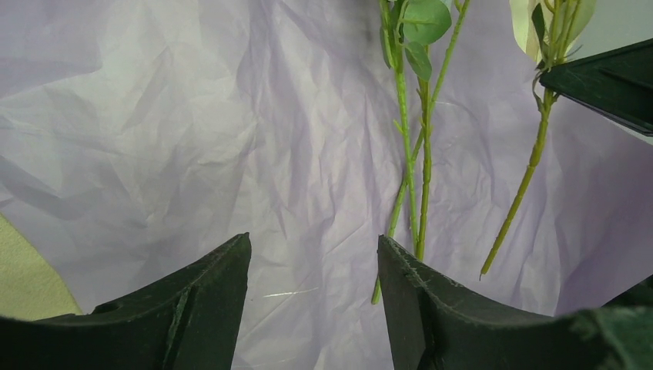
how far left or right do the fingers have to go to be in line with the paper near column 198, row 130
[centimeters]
6.5 left
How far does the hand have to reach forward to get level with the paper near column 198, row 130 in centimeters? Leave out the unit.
6.4
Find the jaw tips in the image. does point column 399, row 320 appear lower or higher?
lower
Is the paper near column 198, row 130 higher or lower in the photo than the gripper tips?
higher
